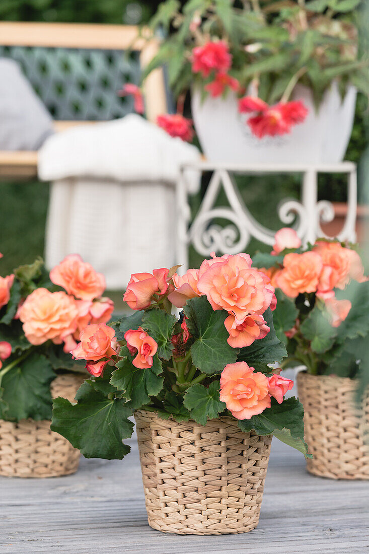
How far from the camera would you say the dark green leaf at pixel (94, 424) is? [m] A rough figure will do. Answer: 1.1 m
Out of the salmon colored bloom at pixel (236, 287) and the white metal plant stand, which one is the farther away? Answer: the white metal plant stand
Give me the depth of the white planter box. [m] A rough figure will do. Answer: 2.0 m
